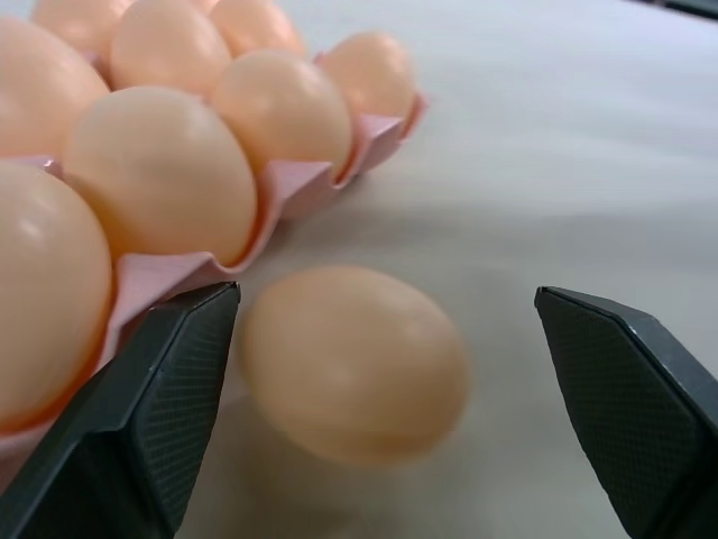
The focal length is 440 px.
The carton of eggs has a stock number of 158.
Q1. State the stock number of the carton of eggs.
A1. The carton's stock number is 158.

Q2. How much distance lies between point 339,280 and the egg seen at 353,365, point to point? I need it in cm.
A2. 2.3

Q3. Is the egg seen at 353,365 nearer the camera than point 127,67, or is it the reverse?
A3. egg seen at 353,365

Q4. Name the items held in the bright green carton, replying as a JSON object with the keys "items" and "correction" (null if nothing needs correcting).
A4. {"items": "eggs", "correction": "The carton is pink, not bright green."}

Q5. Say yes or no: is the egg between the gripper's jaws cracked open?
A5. No, its shell looks whole.

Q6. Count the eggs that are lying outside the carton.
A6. Just one egg

